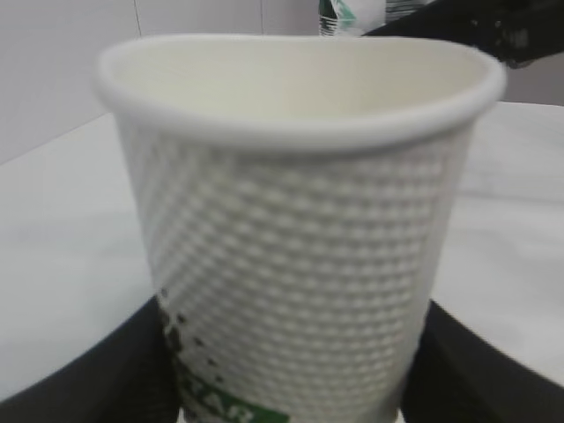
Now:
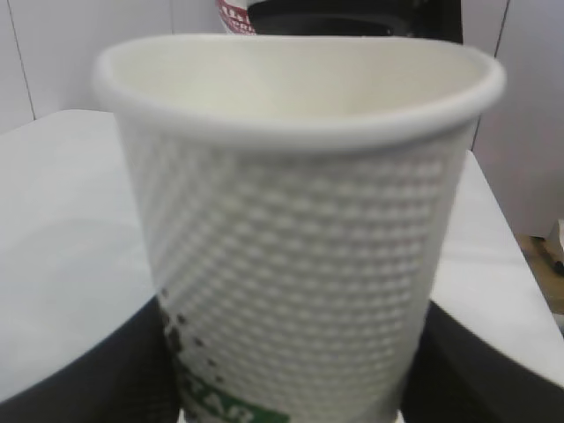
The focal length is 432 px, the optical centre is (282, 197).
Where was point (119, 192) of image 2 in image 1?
hidden
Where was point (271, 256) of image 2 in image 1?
moved
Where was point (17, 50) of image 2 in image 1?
[138, 27]
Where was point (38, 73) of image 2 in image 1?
hidden
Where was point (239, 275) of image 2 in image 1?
moved
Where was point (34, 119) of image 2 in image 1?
hidden
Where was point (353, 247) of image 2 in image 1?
moved
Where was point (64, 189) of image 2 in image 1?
hidden
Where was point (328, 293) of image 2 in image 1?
moved
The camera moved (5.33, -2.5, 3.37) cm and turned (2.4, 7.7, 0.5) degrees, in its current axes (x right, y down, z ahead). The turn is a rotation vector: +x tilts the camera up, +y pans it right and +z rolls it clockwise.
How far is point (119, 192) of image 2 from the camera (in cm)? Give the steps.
Match in image 1: hidden, so can't triangulate
Estimated depth ≈ 43.1 cm
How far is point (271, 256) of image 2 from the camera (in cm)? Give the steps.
Match in image 1: it moved, so can't triangulate
Estimated depth ≈ 6.3 cm
